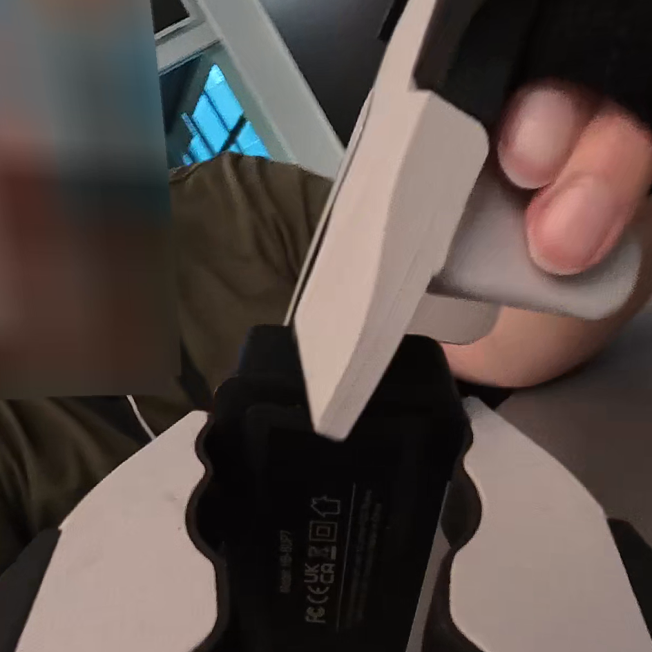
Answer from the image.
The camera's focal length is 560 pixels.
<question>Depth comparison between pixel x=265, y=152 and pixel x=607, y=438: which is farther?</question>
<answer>Of pixel x=265, y=152 and pixel x=607, y=438, the one farther from the camera is pixel x=265, y=152.</answer>
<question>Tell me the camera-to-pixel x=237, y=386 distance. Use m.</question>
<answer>Pixel x=237, y=386 lies at roughly 0.108 m from the camera.</answer>
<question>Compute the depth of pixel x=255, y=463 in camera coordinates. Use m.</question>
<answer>The distance from the camera to pixel x=255, y=463 is 0.113 m.</answer>
